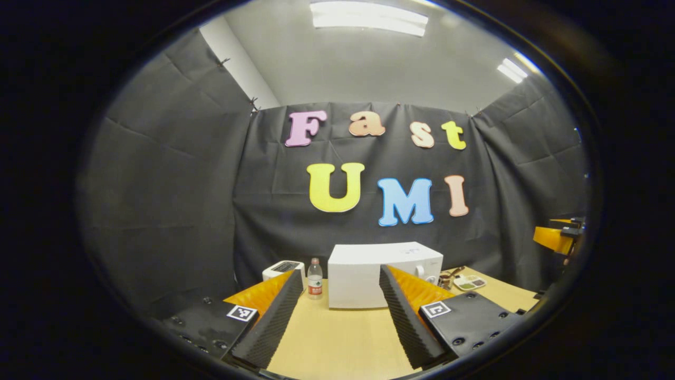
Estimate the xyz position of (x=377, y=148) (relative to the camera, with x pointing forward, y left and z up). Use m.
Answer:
(1.083, -0.268, 0.348)

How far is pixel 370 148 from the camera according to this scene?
1082 millimetres

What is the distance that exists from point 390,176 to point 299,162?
1.939ft

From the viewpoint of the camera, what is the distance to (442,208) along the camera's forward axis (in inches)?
37.81

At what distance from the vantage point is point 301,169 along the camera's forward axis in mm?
1046

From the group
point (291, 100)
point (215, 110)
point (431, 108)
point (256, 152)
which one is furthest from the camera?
point (291, 100)

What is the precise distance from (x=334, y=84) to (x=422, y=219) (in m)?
2.461

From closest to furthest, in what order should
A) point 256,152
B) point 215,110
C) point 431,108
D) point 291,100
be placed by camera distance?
point 215,110
point 256,152
point 431,108
point 291,100

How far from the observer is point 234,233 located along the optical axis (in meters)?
0.912

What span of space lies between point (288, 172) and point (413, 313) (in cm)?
106.3

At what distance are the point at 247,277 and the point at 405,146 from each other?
4.919ft

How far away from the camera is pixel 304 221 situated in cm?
95.0

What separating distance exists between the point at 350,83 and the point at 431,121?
1.615m

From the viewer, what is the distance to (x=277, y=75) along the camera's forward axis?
1893 millimetres

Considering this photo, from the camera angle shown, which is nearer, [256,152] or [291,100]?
[256,152]

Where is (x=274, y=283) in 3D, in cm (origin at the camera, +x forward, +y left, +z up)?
(11.0, 5.0, -8.2)

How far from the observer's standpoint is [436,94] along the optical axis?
1854 mm

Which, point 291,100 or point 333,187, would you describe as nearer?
point 333,187

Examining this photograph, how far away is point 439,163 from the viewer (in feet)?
3.439

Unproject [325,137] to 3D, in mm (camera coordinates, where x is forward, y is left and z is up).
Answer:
(1116, 88, 442)

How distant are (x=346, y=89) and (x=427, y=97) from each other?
131.7cm

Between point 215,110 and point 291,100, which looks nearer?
point 215,110

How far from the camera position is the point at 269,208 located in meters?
0.956
